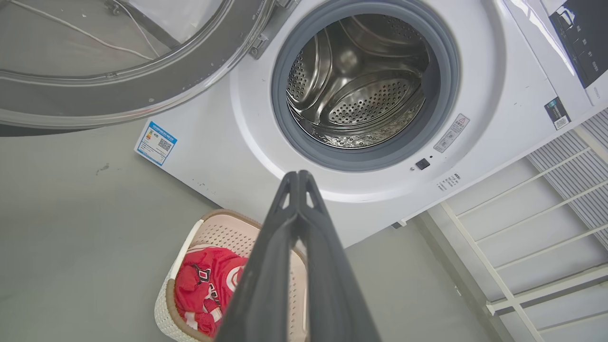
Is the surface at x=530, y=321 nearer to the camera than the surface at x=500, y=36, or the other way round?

the surface at x=500, y=36

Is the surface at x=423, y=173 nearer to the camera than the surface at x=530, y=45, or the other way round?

the surface at x=530, y=45

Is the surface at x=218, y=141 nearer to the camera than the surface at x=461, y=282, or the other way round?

the surface at x=218, y=141

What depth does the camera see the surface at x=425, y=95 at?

44.9 cm

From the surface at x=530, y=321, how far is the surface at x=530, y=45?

192.9 cm

